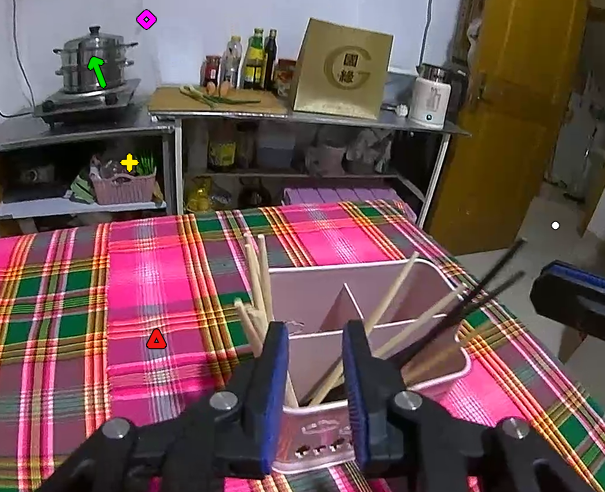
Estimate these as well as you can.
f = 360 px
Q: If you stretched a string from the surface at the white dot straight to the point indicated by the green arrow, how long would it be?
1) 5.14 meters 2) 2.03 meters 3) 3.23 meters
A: 3
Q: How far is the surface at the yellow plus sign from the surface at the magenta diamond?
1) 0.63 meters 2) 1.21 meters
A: 1
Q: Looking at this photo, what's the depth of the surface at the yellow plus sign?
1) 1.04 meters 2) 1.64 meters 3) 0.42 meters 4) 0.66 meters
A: 1
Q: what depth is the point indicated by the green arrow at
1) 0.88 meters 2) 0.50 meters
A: 1
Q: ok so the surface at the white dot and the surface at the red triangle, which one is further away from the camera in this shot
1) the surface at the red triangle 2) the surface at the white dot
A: 2
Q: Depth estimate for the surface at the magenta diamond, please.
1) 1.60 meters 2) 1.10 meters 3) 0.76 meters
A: 2
